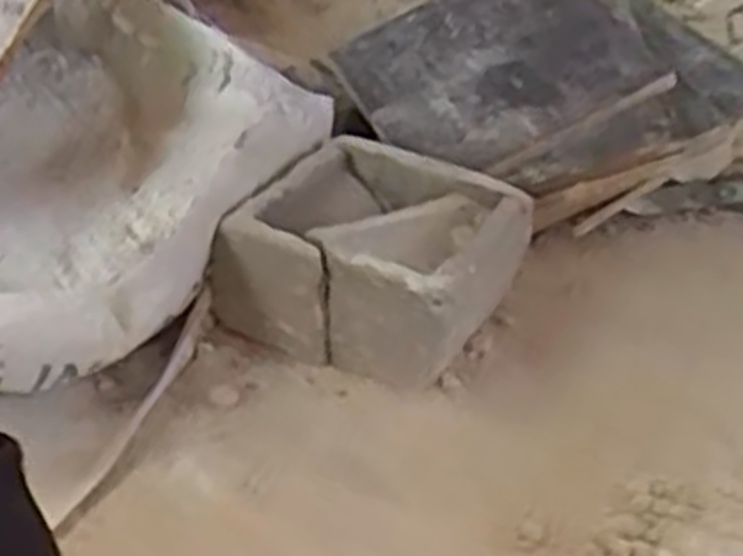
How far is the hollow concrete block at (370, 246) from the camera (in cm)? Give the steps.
Opposite edges: (225, 218), (500, 302)
True size ≈ 23.8 cm
Size in the image = √((500 - 225)² + (302 - 218)²) = 288 px
Focal length ≈ 1110 px
Distance from the camera = focal length × true size / size in the image = 1110 × 23.8 / 288 = 91.7 cm
